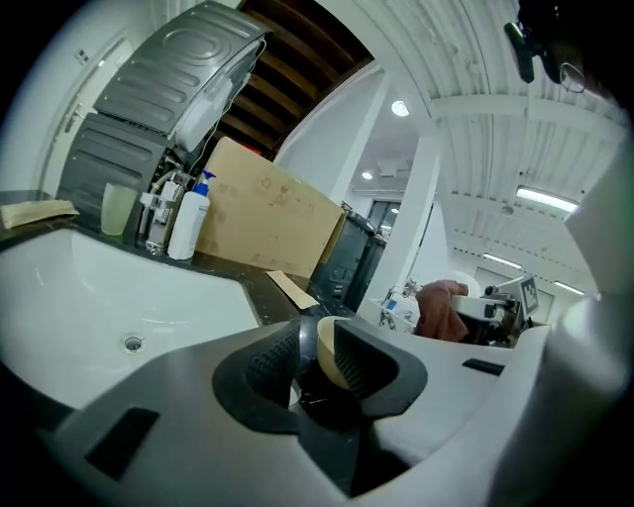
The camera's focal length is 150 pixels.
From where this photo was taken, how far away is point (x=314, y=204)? 0.547m
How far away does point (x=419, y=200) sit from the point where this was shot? 1.247m
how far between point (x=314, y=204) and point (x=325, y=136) 1.012m
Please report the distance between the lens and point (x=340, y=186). 0.849m
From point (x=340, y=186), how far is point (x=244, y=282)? 0.761m
